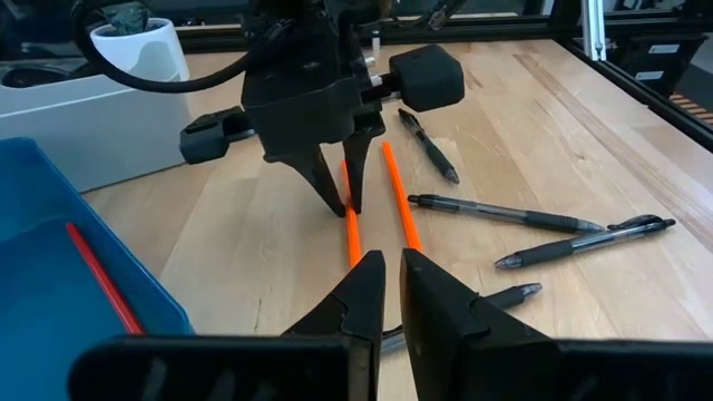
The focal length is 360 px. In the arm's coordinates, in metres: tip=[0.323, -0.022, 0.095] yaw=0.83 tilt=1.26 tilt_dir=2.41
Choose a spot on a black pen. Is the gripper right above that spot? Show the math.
Black pen: at (647, 224)
Spot straight below the gripper: below the image
Error right in the image ≈ 0.191 m
Error up in the image ≈ 0.118 m
Image right, in the arm's axes = (cos(yaw), sin(yaw)) = (cos(0.83), sin(0.83)) = (0.675, 0.738)
Image up, in the arm's axes = (-sin(yaw), cos(yaw)) = (-0.738, 0.675)
Move = error right × image right + error up × image up = 0.191 × (0.675, 0.738) + 0.118 × (-0.738, 0.675) = (0.042, 0.221) m
Goal = tip + move = (0.323, -0.022) + (0.042, 0.221) = (0.365, 0.199) m
Distance to move = √(0.042² + 0.221²) = 0.225 m
Lined up (within 0.02 m)? 0.225 ≥ 0.02, so no
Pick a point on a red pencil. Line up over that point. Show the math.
Red pencil: at (129, 321)
Spot straight below the gripper: below the image
Error right in the image ≈ -0.148 m
Error up in the image ≈ 0.049 m
Image right, in the arm's axes = (cos(yaw), sin(yaw)) = (cos(0.83), sin(0.83)) = (0.675, 0.738)
Image up, in the arm's axes = (-sin(yaw), cos(yaw)) = (-0.738, 0.675)
Move = error right × image right + error up × image up = -0.148 × (0.675, 0.738) + 0.049 × (-0.738, 0.675) = (-0.136, -0.076) m
Goal = tip + move = (0.323, -0.022) + (-0.136, -0.076) = (0.187, -0.098) m
Distance to move = √((-0.136)² + (-0.076)²) = 0.156 m
Lined up before the move (within 0.02 m)? 0.156 ≥ 0.02, so no
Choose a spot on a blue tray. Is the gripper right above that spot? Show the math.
Blue tray: at (58, 316)
Spot straight below the gripper: below the image
Error right in the image ≈ -0.198 m
Error up in the image ≈ 0.057 m
Image right, in the arm's axes = (cos(yaw), sin(yaw)) = (cos(0.83), sin(0.83)) = (0.675, 0.738)
Image up, in the arm's axes = (-sin(yaw), cos(yaw)) = (-0.738, 0.675)
Move = error right × image right + error up × image up = -0.198 × (0.675, 0.738) + 0.057 × (-0.738, 0.675) = (-0.176, -0.108) m
Goal = tip + move = (0.323, -0.022) + (-0.176, -0.108) = (0.147, -0.130) m
Distance to move = √((-0.176)² + (-0.108)²) = 0.206 m
Lined up (within 0.02 m)? 0.206 ≥ 0.02, so no
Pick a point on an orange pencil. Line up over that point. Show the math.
Orange pencil: at (404, 209)
Spot straight below the gripper: below the image
Error right in the image ≈ 0.021 m
Error up in the image ≈ 0.143 m
Image right, in the arm's axes = (cos(yaw), sin(yaw)) = (cos(0.83), sin(0.83)) = (0.675, 0.738)
Image up, in the arm's axes = (-sin(yaw), cos(yaw)) = (-0.738, 0.675)
Move = error right × image right + error up × image up = 0.021 × (0.675, 0.738) + 0.143 × (-0.738, 0.675) = (-0.091, 0.112) m
Goal = tip + move = (0.323, -0.022) + (-0.091, 0.112) = (0.232, 0.090) m
Distance to move = √((-0.091)² + 0.112²) = 0.144 m
Lined up before the move (within 0.02 m)? 0.144 ≥ 0.02, so no
